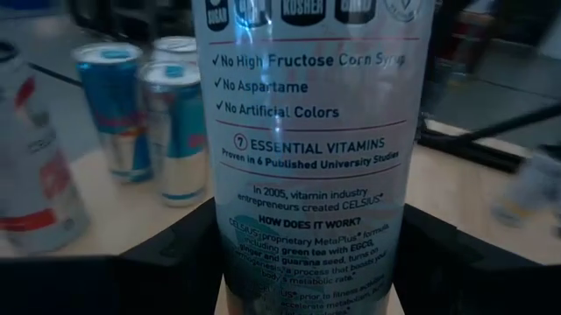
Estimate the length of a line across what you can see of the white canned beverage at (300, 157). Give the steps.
True size ~ 4.8 cm
Opposite edges: (211, 157), (410, 157)
Size in pixels = 410 - 211 = 199 px
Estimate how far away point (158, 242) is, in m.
0.066
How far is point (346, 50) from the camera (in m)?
0.051
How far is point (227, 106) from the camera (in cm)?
6.1
